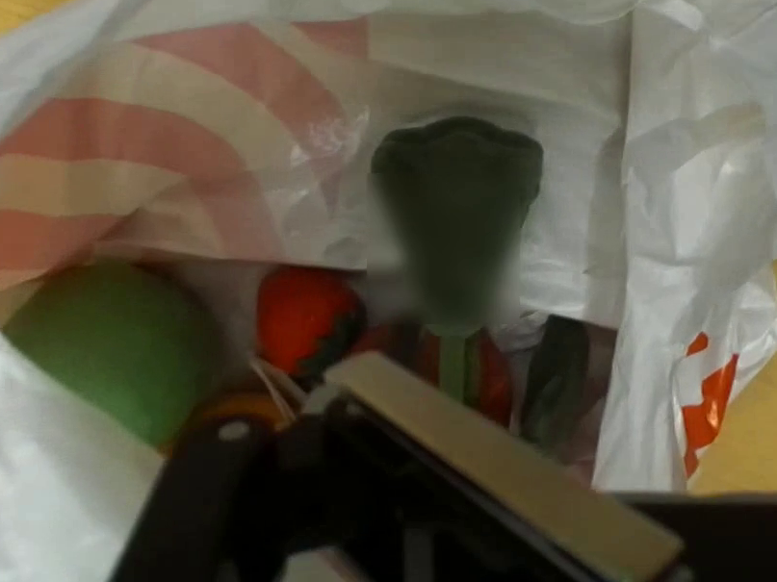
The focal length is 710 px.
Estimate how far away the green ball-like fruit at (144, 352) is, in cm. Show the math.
True span ≈ 7.8 cm
Edge pixels: (46, 283), (203, 393)
Span in the image = √((203 − 46)² + (393 − 283)²) = 192 px
Depth = focal length × true span ÷ span in the image = 710 × 7.8 ÷ 192 = 28.8 cm
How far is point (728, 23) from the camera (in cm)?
26.2
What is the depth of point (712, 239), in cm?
26.9
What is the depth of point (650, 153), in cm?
26.9
